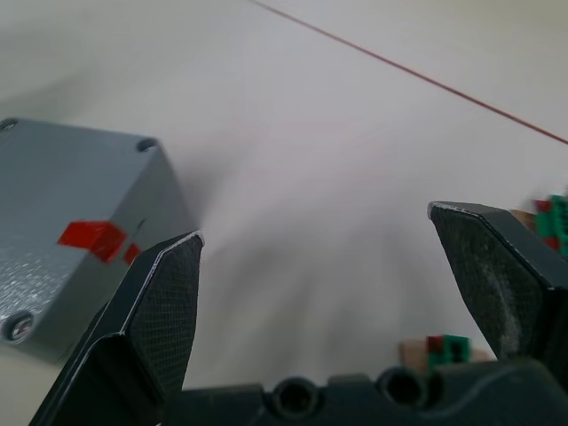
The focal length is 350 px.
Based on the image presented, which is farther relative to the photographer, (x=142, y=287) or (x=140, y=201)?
(x=140, y=201)

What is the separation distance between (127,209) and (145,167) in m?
0.017

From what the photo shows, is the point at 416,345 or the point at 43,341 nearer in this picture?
the point at 43,341

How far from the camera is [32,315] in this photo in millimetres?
90

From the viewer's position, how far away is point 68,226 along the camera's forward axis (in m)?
0.107

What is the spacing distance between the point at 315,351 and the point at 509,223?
0.088 metres

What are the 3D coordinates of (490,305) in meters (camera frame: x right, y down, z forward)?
(0.045, 0.021, 0.075)

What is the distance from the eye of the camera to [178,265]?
0.295 feet

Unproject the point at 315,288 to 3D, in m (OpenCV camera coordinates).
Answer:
(0.014, 0.034, 0.151)

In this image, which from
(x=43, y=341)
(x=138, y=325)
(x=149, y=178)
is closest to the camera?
(x=138, y=325)

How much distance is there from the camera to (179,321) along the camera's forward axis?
8.2 cm

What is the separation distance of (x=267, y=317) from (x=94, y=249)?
0.071 meters

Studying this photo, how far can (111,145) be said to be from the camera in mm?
126

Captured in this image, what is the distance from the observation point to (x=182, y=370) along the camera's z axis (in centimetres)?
7.9

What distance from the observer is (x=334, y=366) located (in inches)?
5.21

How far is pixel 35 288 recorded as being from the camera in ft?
0.314

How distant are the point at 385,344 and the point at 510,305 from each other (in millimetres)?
77

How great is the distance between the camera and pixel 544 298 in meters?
0.058

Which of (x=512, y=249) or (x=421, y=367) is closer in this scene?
(x=512, y=249)

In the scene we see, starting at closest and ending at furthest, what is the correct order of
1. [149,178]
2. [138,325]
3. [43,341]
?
[138,325], [43,341], [149,178]

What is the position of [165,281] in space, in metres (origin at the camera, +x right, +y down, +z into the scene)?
(-0.026, 0.016, 0.077)

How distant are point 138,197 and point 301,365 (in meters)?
0.086
